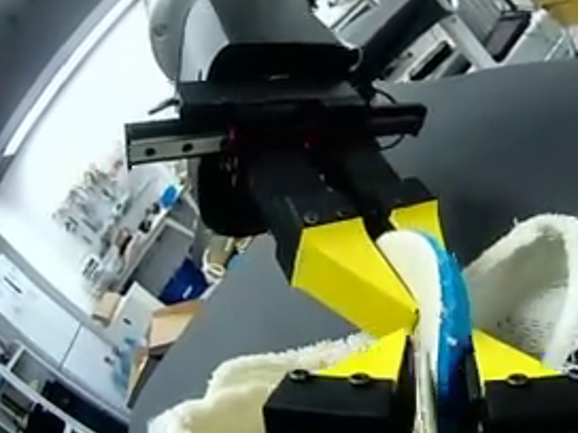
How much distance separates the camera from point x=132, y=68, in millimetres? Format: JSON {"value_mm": 4417}
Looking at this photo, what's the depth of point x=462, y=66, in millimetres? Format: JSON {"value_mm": 1874}
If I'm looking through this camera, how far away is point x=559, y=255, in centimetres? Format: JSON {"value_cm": 12.4}
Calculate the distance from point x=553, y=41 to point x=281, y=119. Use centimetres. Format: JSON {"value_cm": 179.8}
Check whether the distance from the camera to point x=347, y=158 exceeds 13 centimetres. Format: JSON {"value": true}
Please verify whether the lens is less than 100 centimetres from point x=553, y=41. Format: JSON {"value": false}
